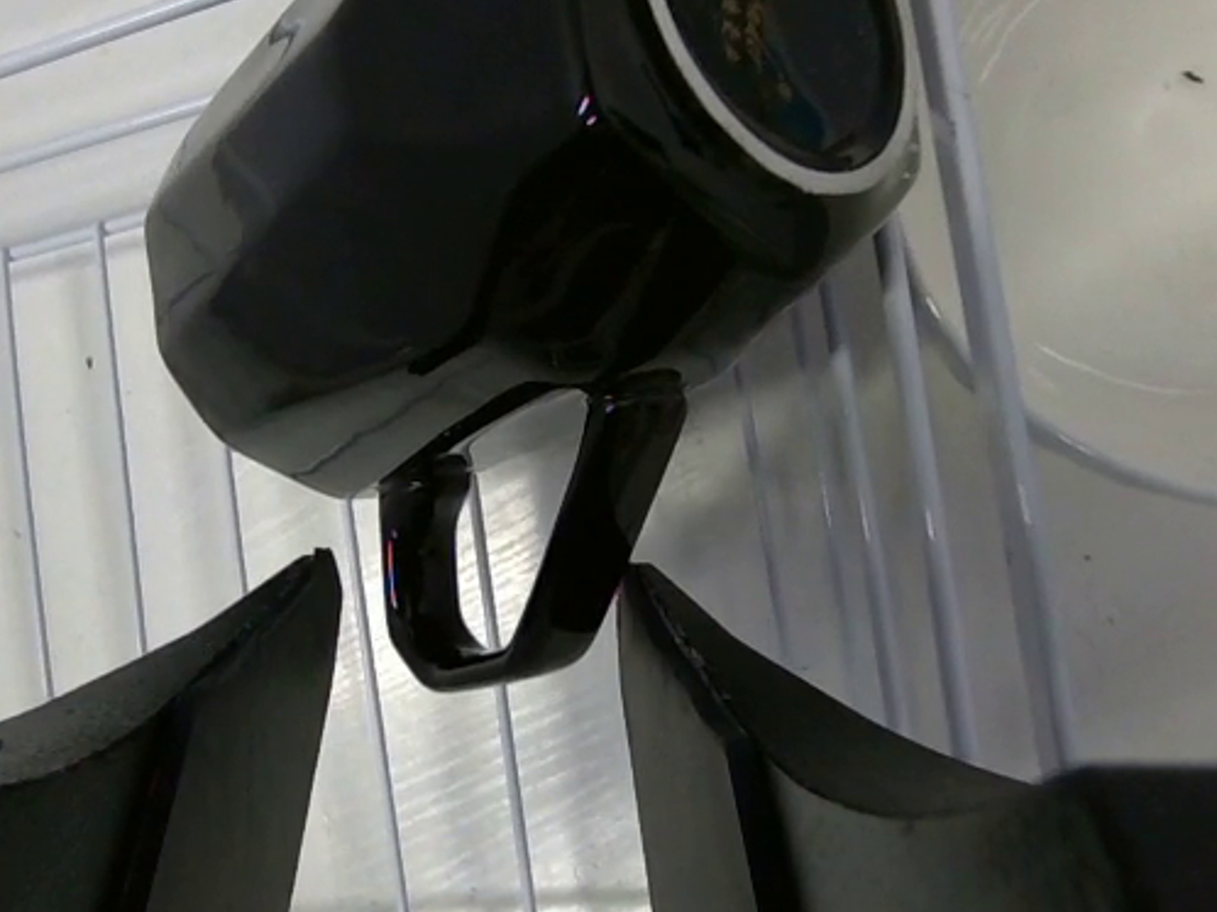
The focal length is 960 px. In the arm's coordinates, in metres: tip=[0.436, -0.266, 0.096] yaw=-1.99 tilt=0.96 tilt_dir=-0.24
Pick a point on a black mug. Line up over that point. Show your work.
Black mug: at (467, 191)
Spot straight below the gripper: (574, 563)
Error right in the picture ≈ 0.014 m, ignoring height (the point only appears left of the landing spot because of the viewpoint)
Error up in the picture ≈ 0.046 m
Picture right, in the arm's axes = (cos(yaw), sin(yaw)) = (cos(-1.99), sin(-1.99)) = (-0.407, -0.913)
Picture up, in the arm's axes = (-sin(yaw), cos(yaw)) = (0.913, -0.407)
Move = error right · picture right + error up · picture up = 0.014 · (-0.407, -0.913) + 0.046 · (0.913, -0.407) = (0.036, -0.032) m
Target = tip + move = (0.436, -0.266) + (0.036, -0.032) = (0.472, -0.298) m
Distance to move = √(0.036² + (-0.032)²) = 0.048 m
Lined up to begin with (within 0.02 m)? 0.048 ≥ 0.02, so no
